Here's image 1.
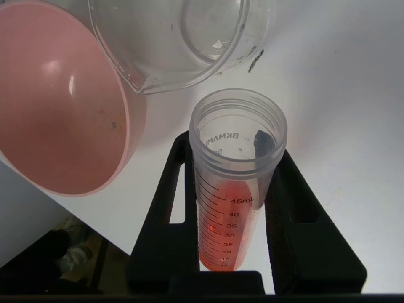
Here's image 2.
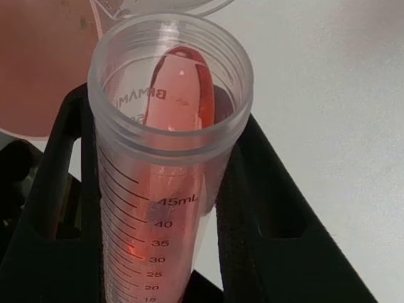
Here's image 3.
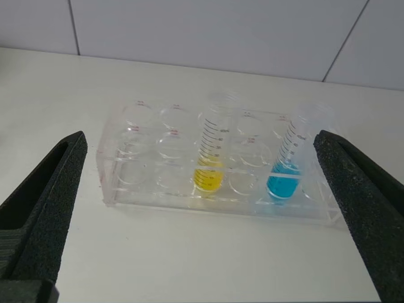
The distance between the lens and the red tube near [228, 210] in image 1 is 109 millimetres.
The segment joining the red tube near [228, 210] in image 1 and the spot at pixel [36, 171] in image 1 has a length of 206 millimetres.
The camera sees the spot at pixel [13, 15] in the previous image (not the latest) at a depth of 278 millimetres.
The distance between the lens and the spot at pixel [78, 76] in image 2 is 280 millimetres.
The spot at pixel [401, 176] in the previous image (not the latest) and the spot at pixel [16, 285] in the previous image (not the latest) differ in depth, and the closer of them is the spot at pixel [16, 285] in the previous image (not the latest).
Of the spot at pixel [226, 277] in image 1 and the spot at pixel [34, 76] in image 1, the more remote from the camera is the spot at pixel [34, 76] in image 1.
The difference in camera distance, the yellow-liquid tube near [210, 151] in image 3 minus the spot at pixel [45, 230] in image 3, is 184 millimetres.
